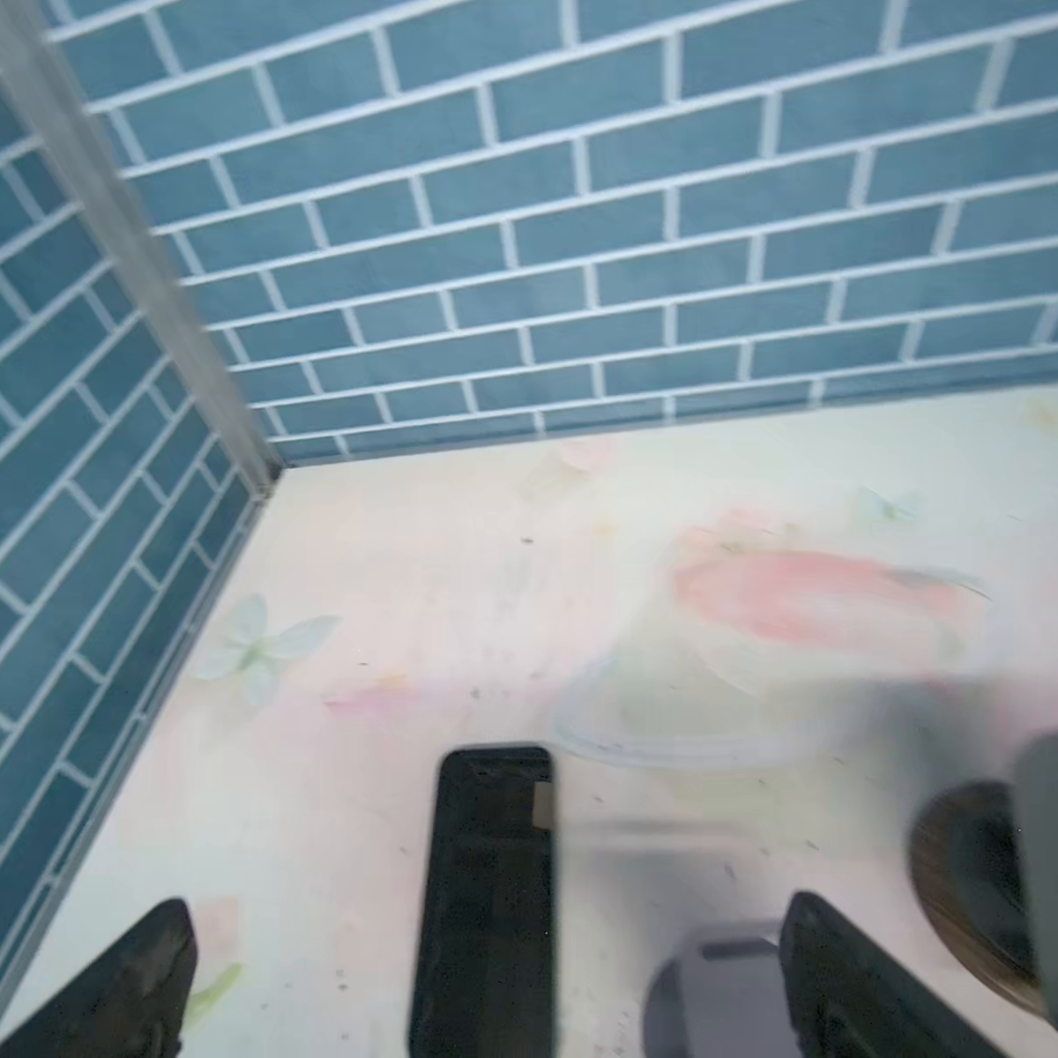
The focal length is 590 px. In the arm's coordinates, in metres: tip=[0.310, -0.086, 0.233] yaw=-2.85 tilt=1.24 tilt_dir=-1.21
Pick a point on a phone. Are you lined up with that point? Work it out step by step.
Phone: pixel (484, 997)
Where the gripper would land if lowered straight down: below the picture
Offset right in the picture ≈ -0.041 m
Offset up in the picture ≈ 0.034 m
Picture right, in the arm's axes = (cos(yaw), sin(yaw)) = (cos(-2.85), sin(-2.85)) = (-0.958, -0.287)
Picture up, in the arm's axes = (-sin(yaw), cos(yaw)) = (0.287, -0.958)
Move = offset right · picture right + offset up · picture up = -0.041 · (-0.958, -0.287) + 0.034 · (0.287, -0.958) = (0.049, -0.021) m
Target = tip + move = (0.310, -0.086) + (0.049, -0.021) = (0.359, -0.107) m
Length of the move = √(0.049² + (-0.021)²) = 0.053 m
Lined up (within 0.02 m)? 0.053 ≥ 0.02, so no
